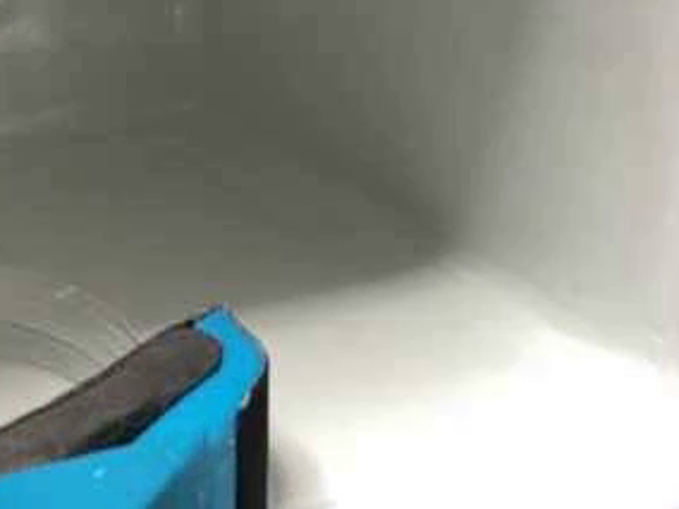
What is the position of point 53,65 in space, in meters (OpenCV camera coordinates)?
(-0.098, -0.065, 0.362)

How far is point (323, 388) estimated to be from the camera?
234 mm

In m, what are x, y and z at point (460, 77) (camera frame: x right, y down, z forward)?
(0.029, -0.043, 0.268)

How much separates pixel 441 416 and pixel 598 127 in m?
0.07

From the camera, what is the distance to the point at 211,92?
15.18 inches

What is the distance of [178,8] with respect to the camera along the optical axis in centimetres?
37.8

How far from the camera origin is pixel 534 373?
239mm

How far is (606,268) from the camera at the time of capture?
239 mm

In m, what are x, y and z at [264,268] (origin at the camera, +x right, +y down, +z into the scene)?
(-0.020, 0.004, 0.283)

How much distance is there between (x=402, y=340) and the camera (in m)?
0.25

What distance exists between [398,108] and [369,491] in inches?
4.99

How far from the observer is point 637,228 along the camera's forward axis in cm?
22.8

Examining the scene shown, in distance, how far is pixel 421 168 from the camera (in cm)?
29.1

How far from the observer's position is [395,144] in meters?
0.30

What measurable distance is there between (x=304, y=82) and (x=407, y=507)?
0.558 ft

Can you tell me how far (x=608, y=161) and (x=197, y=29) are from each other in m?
0.19
